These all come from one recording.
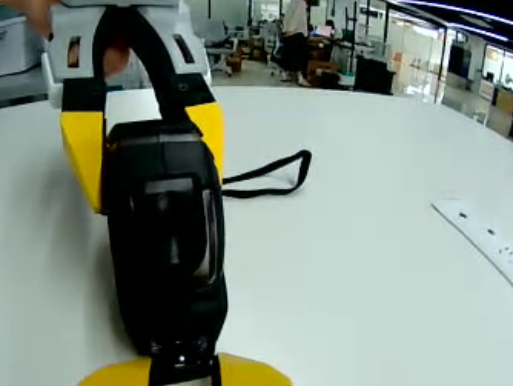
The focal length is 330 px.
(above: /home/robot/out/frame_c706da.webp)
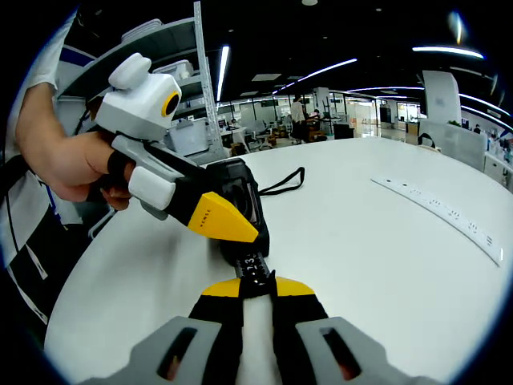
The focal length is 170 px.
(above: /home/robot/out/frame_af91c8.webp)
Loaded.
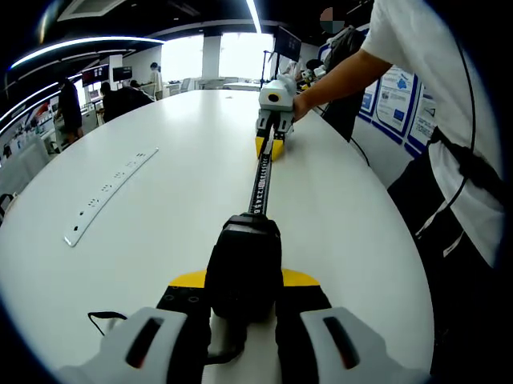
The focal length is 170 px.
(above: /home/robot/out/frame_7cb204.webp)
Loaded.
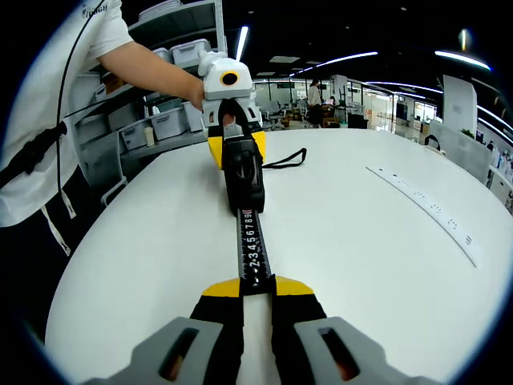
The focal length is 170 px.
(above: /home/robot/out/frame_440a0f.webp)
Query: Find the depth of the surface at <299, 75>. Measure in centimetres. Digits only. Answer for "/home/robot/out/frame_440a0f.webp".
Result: 481.6
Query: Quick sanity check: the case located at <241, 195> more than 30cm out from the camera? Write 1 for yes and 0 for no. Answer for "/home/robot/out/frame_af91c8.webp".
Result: 0
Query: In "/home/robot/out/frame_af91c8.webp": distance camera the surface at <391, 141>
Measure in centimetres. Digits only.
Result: 61.2
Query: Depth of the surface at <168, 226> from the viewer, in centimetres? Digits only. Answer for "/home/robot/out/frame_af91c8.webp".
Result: 22.9
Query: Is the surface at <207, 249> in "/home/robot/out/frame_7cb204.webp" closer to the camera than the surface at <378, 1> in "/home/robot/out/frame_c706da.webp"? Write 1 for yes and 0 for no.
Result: 1
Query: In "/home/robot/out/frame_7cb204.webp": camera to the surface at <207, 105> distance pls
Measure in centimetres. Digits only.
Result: 81.4
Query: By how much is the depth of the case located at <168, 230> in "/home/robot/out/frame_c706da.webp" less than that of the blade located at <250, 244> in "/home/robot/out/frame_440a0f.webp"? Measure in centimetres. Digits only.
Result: 4.0
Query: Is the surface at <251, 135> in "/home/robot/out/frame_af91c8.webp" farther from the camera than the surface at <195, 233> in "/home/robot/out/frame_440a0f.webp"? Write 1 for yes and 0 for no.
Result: 1
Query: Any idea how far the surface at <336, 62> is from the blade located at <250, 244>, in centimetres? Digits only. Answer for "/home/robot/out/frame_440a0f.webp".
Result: 607.4
